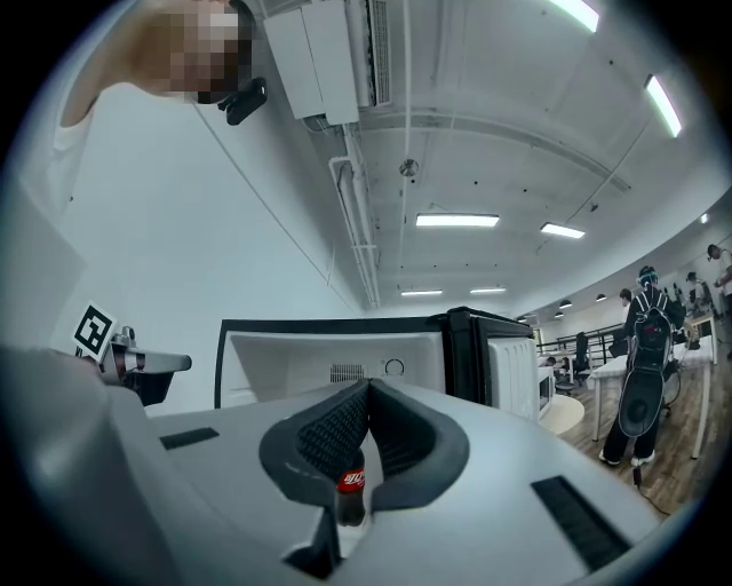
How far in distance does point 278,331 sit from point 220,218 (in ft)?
2.91

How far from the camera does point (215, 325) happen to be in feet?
2.24

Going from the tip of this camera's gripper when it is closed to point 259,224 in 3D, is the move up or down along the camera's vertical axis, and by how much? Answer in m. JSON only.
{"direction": "up", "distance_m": 0.508}

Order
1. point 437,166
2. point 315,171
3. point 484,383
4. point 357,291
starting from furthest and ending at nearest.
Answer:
1. point 357,291
2. point 437,166
3. point 315,171
4. point 484,383

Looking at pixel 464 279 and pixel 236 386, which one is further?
pixel 464 279

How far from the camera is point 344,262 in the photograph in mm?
3413

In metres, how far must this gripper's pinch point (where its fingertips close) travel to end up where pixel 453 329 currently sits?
0.13

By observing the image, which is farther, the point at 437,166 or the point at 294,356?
the point at 437,166

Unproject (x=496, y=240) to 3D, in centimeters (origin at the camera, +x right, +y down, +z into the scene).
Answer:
(313.5, -124.6, 354.3)

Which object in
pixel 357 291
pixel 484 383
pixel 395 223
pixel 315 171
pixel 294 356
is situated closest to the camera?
pixel 484 383

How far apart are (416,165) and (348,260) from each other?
2.46 m

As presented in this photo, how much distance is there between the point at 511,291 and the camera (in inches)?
192.72

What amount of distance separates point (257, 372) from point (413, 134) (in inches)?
105.31

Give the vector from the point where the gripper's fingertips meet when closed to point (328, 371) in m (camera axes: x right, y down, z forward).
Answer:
(-0.095, 0.154, 0.316)

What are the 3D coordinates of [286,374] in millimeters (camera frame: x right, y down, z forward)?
(-224, 228, 423)

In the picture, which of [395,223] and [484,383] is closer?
[484,383]

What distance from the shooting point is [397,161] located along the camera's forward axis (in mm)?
2095

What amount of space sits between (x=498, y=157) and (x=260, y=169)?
2973mm

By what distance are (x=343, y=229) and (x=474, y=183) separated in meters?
2.42

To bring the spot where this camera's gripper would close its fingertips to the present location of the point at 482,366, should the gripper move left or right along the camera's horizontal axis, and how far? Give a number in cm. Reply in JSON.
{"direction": "right", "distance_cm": 12.9}

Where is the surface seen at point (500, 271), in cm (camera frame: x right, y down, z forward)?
(431.6, -66.2, 481.4)

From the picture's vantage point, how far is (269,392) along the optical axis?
1.144 feet

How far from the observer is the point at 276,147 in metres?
1.08

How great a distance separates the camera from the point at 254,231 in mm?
977

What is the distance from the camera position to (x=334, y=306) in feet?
8.90

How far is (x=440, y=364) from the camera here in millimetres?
204

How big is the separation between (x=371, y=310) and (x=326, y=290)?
11.917ft
